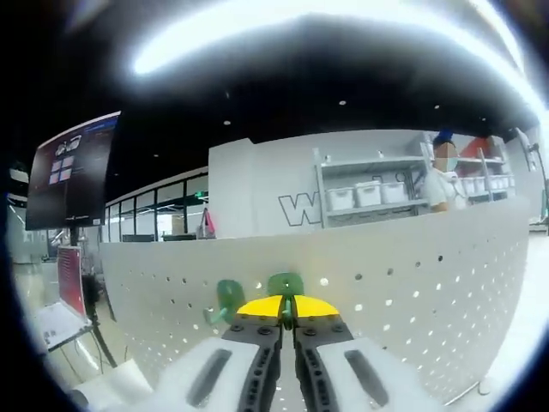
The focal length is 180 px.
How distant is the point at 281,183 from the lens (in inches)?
108.63

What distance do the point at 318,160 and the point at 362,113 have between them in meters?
1.209

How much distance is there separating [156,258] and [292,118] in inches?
105.48

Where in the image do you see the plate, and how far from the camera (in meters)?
[429,292], 0.105 meters

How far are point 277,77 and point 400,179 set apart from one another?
2.257m

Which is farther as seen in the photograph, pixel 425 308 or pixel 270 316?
pixel 425 308

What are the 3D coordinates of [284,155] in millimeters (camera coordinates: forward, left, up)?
(2806, 14, 879)

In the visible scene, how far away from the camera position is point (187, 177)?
365.5 cm

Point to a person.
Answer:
[444,176]

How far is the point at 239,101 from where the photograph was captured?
1992 mm

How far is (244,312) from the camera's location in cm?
7.7

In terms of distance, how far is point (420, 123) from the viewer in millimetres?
2277

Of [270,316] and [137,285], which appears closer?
[270,316]

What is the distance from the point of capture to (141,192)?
3934 mm

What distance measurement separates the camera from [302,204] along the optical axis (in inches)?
105.19

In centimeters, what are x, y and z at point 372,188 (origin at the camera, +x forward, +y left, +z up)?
(185.7, -97.7, 25.2)

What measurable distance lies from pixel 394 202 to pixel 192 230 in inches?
146.30

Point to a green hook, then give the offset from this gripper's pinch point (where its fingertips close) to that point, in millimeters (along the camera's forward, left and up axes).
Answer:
[286, 283], offset (-6, 11, 4)

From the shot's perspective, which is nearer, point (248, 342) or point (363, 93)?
point (248, 342)

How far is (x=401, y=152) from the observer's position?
8.102 ft
